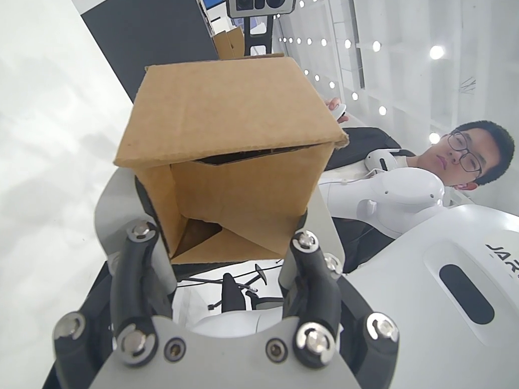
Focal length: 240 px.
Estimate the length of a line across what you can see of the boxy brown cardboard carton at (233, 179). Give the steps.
Actual size ≈ 11.2 cm
Opposite edges: (223, 60), (240, 261)
Apparent size = √((240 - 223)² + (261 - 60)²) = 202 px
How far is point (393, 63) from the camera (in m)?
4.68
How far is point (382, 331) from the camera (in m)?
0.07
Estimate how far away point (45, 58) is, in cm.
39.8
